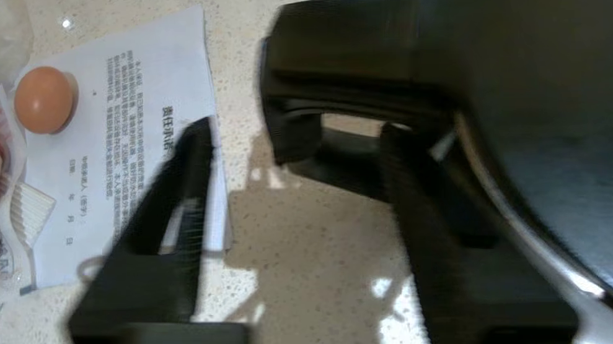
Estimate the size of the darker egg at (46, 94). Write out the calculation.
Real span ≈ 5.8 cm
Opposite edges: (34, 133), (56, 68)
Apparent span = √((56 - 34)² + (133 - 68)²) = 69 px
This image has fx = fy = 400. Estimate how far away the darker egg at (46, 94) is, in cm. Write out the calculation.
Depth = focal length · real span / apparent span = 400 · 5.8 / 69 = 33.6 cm
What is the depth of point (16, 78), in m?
0.383
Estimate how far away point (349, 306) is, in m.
0.247
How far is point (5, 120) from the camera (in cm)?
36.3
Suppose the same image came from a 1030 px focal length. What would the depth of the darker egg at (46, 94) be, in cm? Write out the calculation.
Depth = focal length · real span / apparent span = 1030 · 5.8 / 69 = 86.6 cm
